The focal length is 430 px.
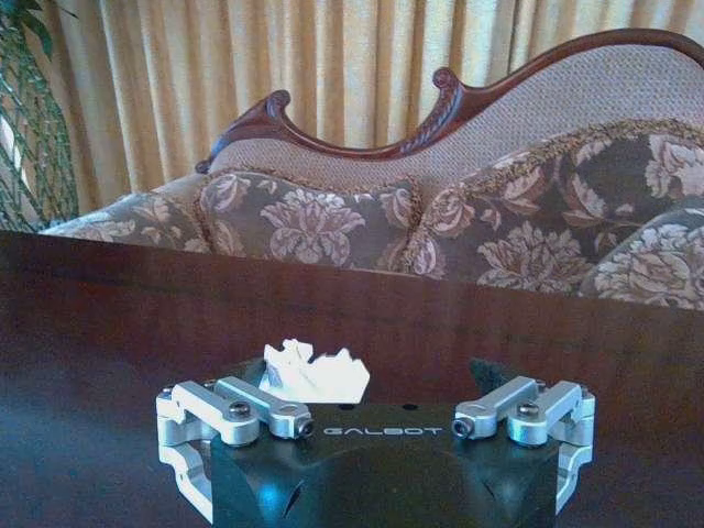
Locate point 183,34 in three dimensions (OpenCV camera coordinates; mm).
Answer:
(-762, -1081, 1980)

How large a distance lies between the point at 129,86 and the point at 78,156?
50.4 cm

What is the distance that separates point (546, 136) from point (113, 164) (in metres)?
2.135

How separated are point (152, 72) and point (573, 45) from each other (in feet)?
5.985

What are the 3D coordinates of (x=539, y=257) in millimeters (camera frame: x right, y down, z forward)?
(513, -23, 1140)

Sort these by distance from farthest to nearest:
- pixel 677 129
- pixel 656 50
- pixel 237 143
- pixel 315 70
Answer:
1. pixel 315 70
2. pixel 237 143
3. pixel 656 50
4. pixel 677 129

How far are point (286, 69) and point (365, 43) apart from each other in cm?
37.6

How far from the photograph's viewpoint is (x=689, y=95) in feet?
3.836

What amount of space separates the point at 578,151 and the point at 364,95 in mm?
1064

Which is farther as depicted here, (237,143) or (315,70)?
(315,70)

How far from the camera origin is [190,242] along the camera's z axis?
1.289 metres

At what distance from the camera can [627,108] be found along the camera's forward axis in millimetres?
1189

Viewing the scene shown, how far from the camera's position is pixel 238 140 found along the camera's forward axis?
5.090 feet

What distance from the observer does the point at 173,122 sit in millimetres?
2160

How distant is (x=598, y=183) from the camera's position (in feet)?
3.548

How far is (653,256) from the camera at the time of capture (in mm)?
808

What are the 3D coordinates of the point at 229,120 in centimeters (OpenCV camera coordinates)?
(-58.0, -72.2, 211.2)

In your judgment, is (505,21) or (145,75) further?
(145,75)

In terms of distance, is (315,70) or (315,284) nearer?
(315,284)

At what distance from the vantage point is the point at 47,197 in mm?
1850

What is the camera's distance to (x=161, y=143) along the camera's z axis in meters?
2.199

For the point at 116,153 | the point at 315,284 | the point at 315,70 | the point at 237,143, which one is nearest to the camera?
the point at 315,284

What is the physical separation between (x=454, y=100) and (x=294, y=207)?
0.620m
